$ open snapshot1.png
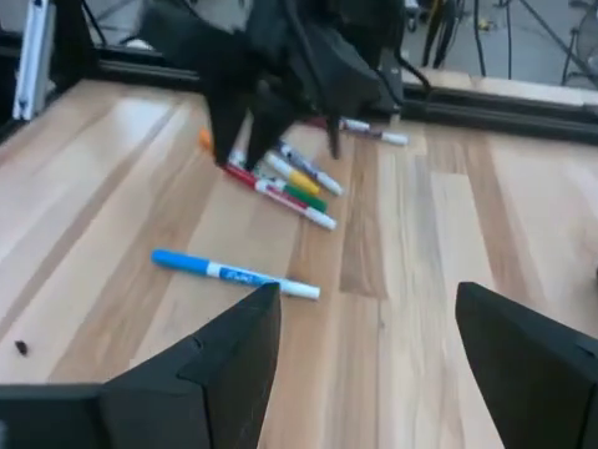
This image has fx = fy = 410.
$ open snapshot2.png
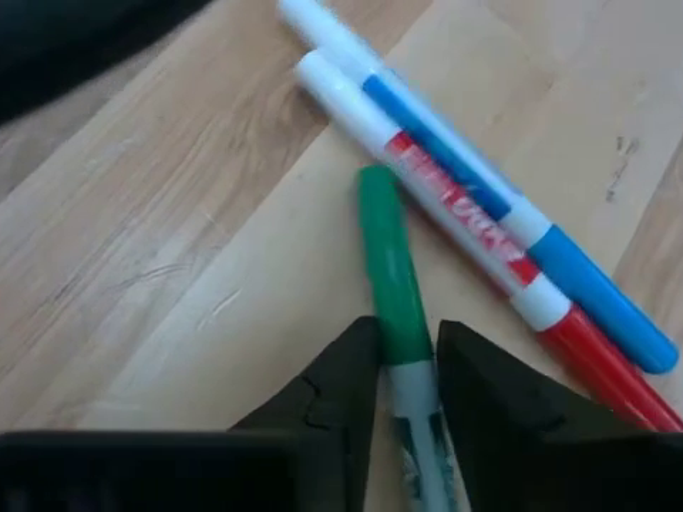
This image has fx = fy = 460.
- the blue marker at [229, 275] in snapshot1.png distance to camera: 31.8 cm
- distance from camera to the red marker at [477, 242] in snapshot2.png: 9.6 cm
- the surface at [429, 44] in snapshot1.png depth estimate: 134.8 cm
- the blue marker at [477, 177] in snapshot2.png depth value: 9.9 cm
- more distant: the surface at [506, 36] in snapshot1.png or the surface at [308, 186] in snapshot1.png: the surface at [506, 36] in snapshot1.png
